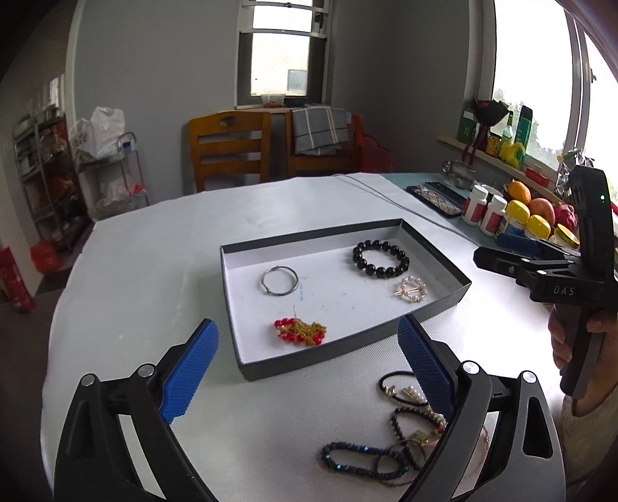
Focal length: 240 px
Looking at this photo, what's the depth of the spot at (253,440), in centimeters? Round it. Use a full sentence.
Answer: Looking through the camera, the spot at (253,440) is about 15 cm away.
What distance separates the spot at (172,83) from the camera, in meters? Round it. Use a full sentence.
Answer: Measured from the camera, the spot at (172,83) is 0.78 m away.
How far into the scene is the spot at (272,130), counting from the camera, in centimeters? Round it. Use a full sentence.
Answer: Looking through the camera, the spot at (272,130) is about 106 cm away.
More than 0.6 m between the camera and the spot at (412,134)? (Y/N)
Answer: Y
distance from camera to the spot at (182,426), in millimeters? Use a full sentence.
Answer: The spot at (182,426) has a depth from the camera of 150 mm.
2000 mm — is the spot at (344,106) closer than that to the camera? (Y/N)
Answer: Y
